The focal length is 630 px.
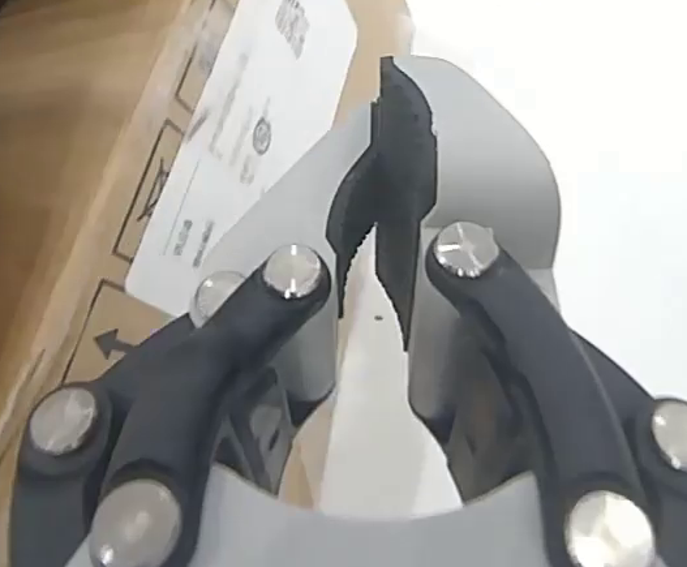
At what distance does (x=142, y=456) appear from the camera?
0.232 feet

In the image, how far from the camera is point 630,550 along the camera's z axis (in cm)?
6.1

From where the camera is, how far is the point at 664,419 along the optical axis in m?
0.074

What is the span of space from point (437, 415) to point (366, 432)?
0.177 m

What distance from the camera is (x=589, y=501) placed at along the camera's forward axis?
0.211 ft

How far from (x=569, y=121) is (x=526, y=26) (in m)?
0.058

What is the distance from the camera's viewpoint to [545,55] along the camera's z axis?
0.282 metres

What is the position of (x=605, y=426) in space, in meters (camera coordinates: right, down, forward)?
(0.027, 0.015, 0.071)

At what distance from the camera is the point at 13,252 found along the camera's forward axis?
0.437ft

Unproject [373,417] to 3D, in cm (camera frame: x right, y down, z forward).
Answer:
(1.0, 5.3, 27.3)

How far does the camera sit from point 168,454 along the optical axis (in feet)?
0.232

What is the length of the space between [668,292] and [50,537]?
230 mm

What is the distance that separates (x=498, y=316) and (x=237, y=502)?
0.118 ft

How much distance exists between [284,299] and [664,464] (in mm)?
48

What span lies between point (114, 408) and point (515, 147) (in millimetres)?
65

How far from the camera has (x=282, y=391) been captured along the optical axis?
0.091 m

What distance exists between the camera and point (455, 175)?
0.096 meters

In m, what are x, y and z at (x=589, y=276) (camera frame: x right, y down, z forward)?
(0.096, -0.001, 0.255)
